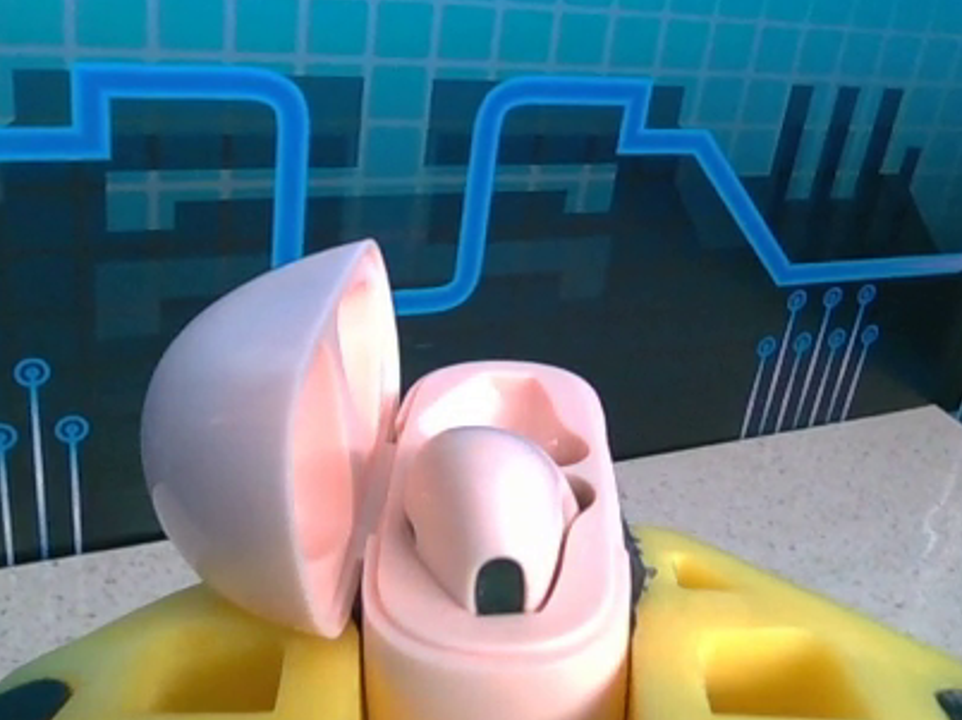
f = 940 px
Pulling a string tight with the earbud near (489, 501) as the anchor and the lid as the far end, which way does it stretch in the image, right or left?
left

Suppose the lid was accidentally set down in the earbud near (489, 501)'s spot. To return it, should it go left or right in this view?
left

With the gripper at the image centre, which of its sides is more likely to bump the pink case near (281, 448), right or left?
left

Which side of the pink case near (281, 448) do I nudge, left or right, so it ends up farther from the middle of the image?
right

